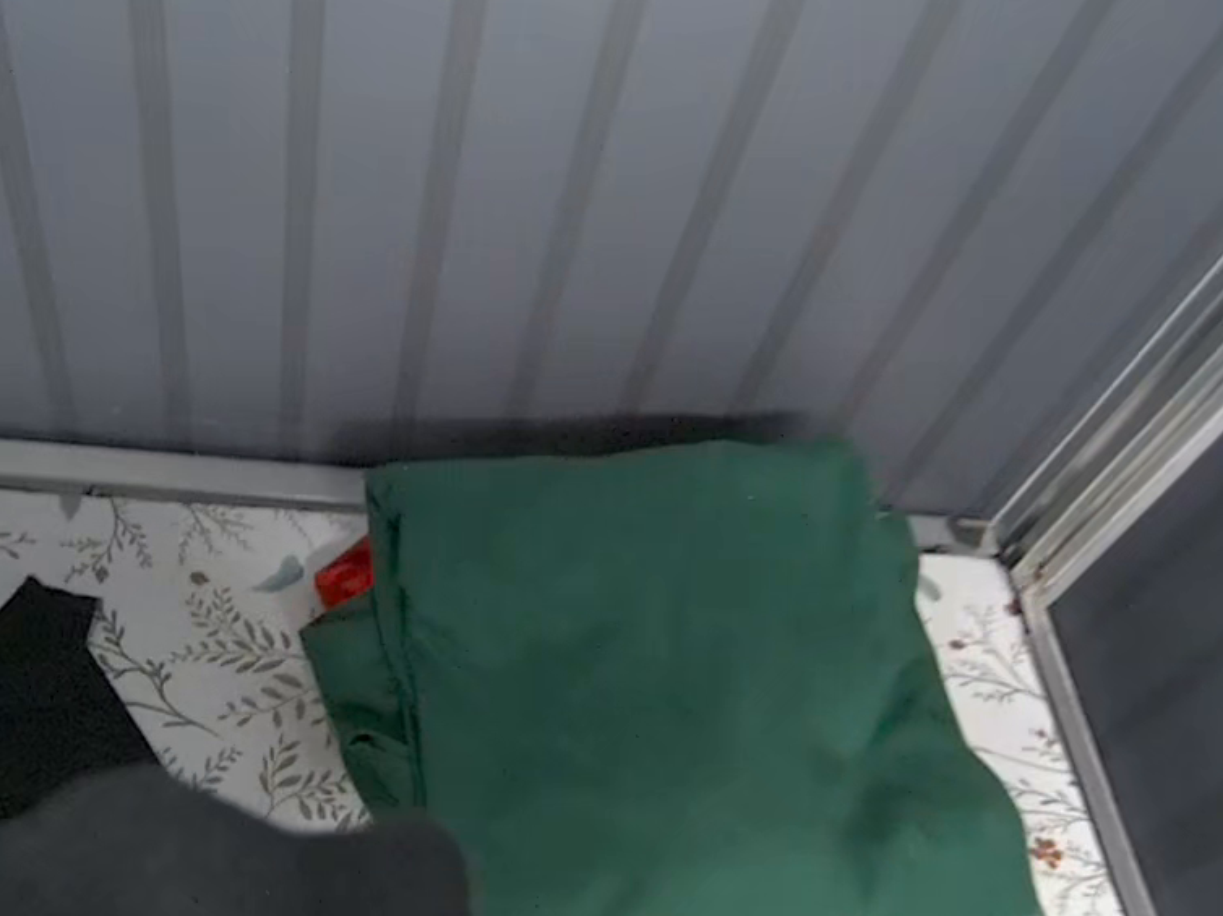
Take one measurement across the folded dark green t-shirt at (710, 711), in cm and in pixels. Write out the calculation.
Actual span: about 24.9 cm
Edges: (363, 798), (937, 655)
Span in the image = sqrt((937 - 363)^2 + (798 - 655)^2) = 592 px
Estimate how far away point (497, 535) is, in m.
0.445
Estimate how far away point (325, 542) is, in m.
0.534
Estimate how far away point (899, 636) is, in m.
0.466
